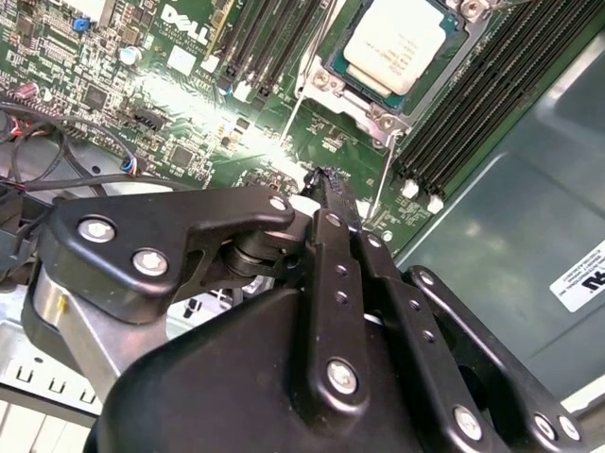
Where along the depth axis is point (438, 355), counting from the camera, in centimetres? 8.3 centimetres
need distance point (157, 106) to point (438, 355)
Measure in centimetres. 20.8 centimetres
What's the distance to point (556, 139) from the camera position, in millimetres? 195 millimetres
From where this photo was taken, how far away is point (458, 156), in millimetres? 233 millimetres
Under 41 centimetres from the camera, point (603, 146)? yes
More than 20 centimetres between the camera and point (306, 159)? yes
